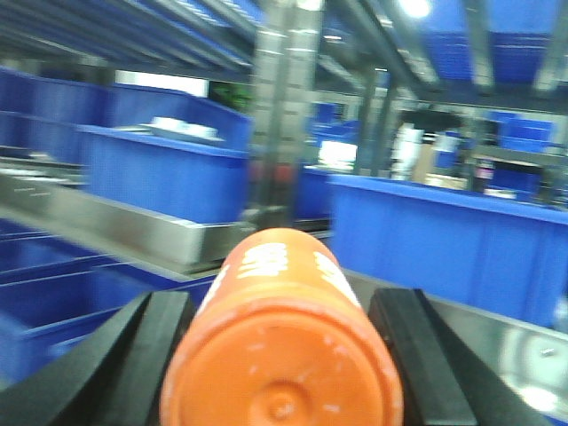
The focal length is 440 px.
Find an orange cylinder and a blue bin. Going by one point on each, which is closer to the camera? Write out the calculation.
Orange cylinder: at (280, 348), depth ≈ 8.1 cm
Blue bin: at (490, 253), depth ≈ 59.8 cm
Compare the depths: 8.1 < 59.8
Answer: orange cylinder
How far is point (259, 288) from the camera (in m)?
0.09
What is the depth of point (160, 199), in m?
0.89
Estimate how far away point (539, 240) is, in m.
0.57
